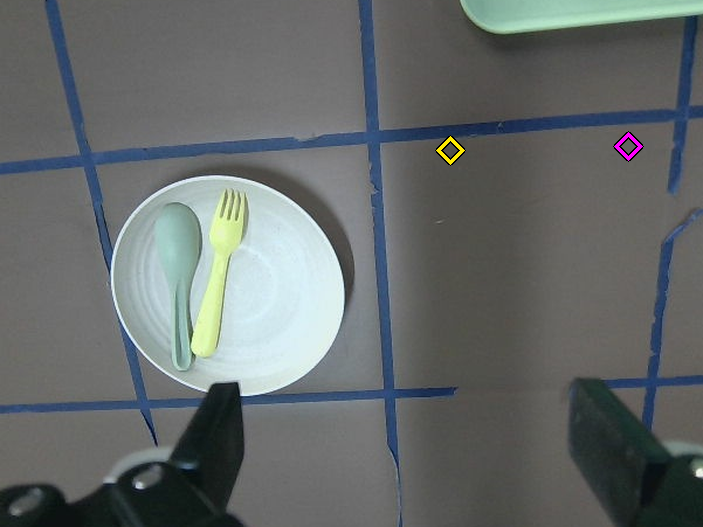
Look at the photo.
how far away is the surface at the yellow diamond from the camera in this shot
43.6 centimeters
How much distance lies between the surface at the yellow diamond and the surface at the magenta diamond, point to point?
13.9 centimeters
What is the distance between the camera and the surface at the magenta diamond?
42.5 centimeters
